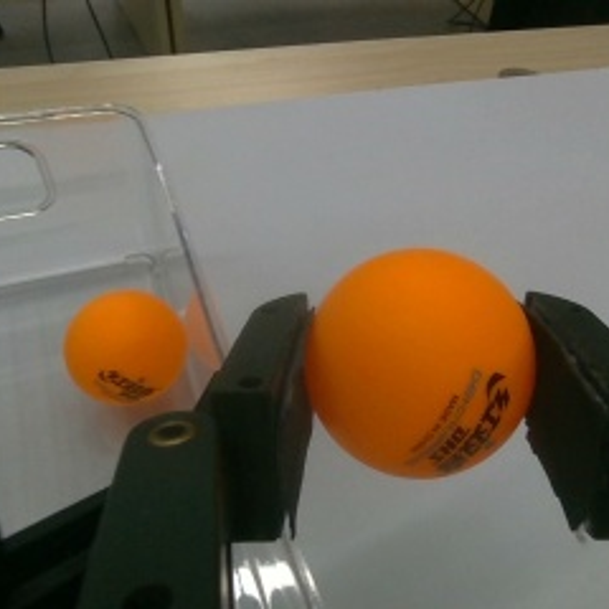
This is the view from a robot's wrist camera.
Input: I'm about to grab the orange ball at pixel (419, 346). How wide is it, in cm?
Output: 3
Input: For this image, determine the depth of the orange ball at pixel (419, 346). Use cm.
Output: 7
